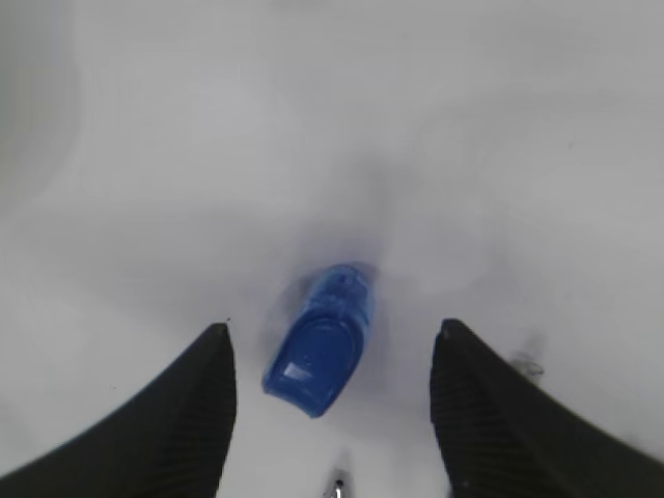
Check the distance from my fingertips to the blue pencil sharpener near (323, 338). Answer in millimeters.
About 4 millimeters straight-line.
